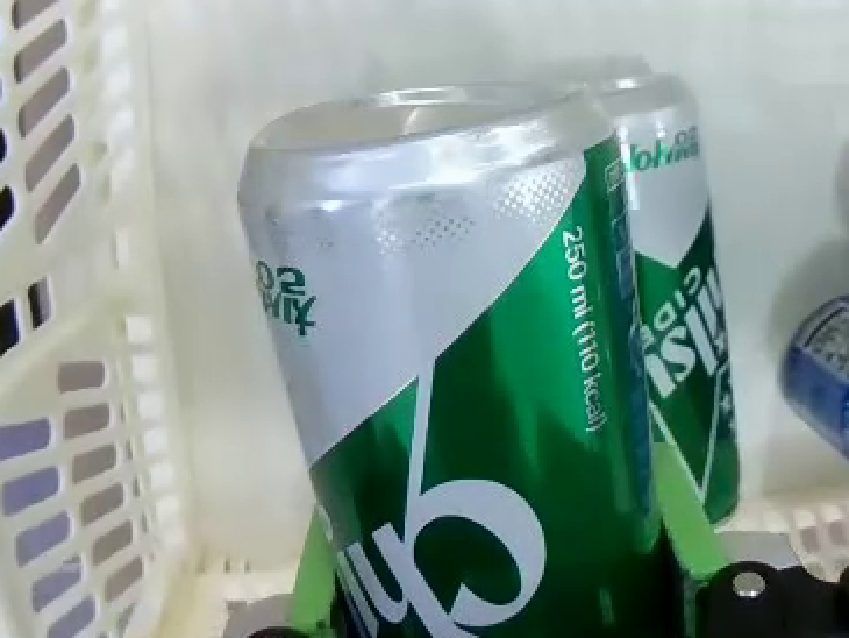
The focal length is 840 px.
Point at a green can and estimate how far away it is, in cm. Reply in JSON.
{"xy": [482, 450], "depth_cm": 9.9}
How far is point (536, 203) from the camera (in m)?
0.10
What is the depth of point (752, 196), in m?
0.27
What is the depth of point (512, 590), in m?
0.10
